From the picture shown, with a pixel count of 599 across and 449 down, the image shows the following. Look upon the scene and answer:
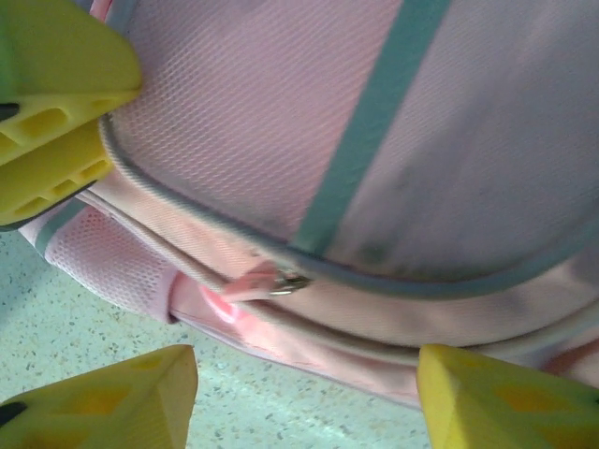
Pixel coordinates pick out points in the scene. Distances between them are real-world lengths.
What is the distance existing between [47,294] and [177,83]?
0.237 meters

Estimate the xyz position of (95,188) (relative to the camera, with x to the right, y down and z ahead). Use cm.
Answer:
(-7.5, -1.5, 13.3)

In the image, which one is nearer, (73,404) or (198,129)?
(73,404)

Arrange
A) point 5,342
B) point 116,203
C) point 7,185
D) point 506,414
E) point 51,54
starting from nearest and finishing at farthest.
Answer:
point 506,414, point 51,54, point 7,185, point 116,203, point 5,342

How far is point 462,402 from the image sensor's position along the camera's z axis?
69 millimetres

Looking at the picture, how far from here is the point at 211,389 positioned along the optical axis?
21.9 centimetres

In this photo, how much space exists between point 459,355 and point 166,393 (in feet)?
0.210

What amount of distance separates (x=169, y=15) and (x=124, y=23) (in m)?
0.014

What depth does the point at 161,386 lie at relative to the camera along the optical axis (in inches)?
2.89

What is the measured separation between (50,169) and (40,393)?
0.223 feet

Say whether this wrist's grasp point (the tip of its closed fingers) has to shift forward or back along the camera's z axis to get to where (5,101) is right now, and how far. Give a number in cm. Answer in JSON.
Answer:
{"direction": "back", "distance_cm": 2.2}

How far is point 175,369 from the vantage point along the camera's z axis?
0.080 metres

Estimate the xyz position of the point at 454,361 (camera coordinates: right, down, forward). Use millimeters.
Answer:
(33, 29, 79)

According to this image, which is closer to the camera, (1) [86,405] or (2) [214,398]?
(1) [86,405]

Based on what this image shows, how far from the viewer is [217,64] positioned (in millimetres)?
99

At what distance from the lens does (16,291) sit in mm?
272

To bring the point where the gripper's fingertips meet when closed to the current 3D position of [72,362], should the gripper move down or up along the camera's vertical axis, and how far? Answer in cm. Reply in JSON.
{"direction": "down", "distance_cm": 5.8}

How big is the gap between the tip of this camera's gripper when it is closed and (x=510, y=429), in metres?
0.049

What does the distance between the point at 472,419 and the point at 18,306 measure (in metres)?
0.317

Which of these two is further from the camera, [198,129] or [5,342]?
[5,342]

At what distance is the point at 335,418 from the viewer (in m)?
0.197

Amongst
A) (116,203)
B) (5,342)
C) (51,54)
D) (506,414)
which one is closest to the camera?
(506,414)

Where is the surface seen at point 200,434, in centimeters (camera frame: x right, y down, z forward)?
(-6.0, 12.3, 21.7)

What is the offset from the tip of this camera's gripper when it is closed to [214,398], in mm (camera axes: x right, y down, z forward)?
(-53, 67, 125)

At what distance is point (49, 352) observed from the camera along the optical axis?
0.256 m

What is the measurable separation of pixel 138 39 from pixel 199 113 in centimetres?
2.7

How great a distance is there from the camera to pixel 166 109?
10.4 centimetres
